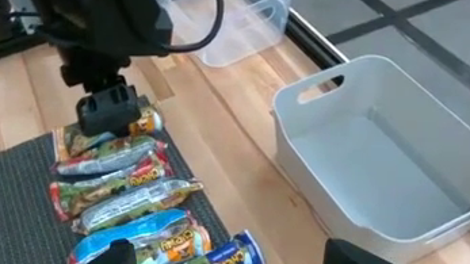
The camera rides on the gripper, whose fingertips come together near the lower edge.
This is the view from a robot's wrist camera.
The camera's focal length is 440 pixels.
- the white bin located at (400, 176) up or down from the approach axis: down
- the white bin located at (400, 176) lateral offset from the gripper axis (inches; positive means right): 8
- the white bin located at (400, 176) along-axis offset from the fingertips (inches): 13
